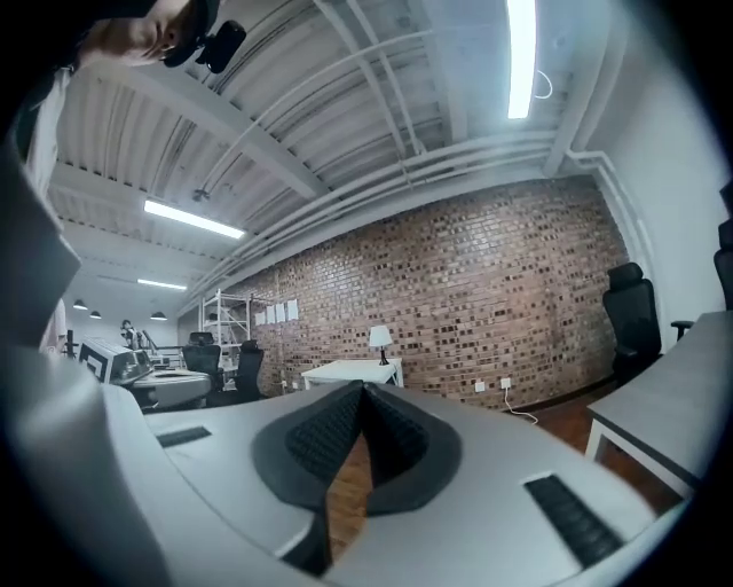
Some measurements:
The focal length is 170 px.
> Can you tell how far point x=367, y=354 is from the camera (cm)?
I'd say 181 centimetres.
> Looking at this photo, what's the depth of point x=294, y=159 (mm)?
1424 millimetres.
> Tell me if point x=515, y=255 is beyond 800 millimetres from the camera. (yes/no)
Yes.
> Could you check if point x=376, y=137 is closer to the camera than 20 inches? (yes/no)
No.
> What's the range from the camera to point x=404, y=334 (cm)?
The camera is 169 centimetres from point x=404, y=334.
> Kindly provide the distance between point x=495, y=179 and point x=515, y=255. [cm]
About 88 centimetres, straight-line.
